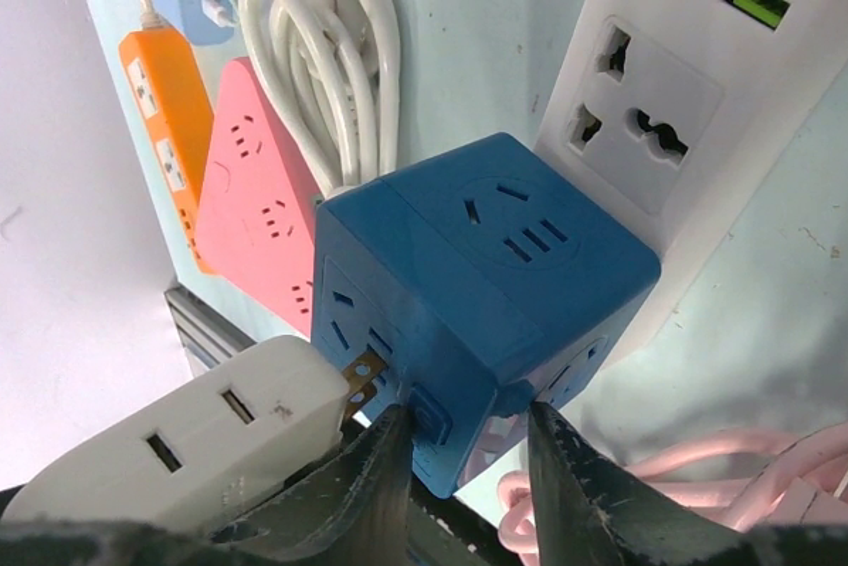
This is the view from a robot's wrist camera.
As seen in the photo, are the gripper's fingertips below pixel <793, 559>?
Nope.

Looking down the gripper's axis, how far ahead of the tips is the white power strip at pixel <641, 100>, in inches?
The white power strip at pixel <641, 100> lies ahead of the gripper tips, along the gripper axis, by 1.8 inches.

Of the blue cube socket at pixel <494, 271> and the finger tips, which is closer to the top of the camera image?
The blue cube socket at pixel <494, 271> is closer to the top edge than the finger tips.

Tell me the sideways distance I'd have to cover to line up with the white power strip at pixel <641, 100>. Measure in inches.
To line the gripper up with the white power strip at pixel <641, 100>, it needs to move 1.5 inches right.

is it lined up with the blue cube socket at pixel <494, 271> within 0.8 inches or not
Nope

